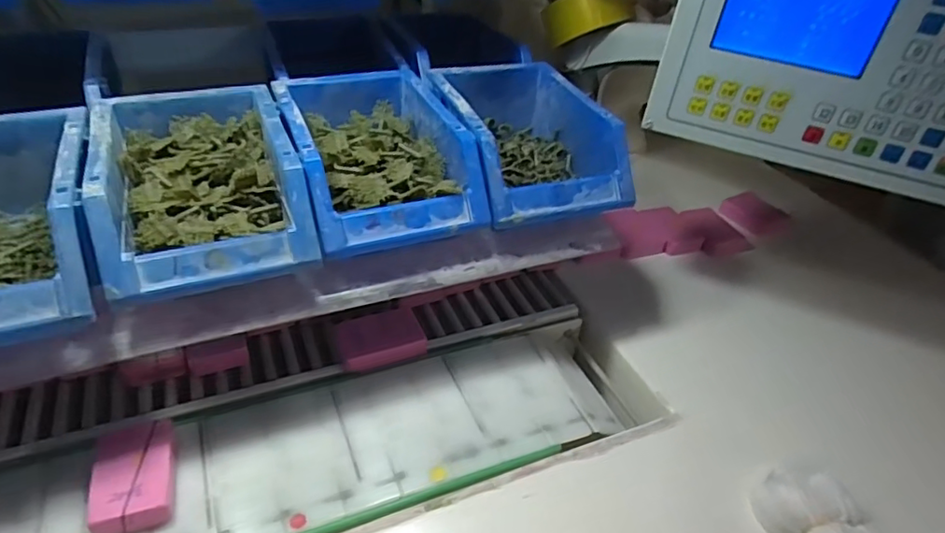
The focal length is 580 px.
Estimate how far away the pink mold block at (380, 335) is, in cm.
49.6
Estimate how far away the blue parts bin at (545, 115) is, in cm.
50.7
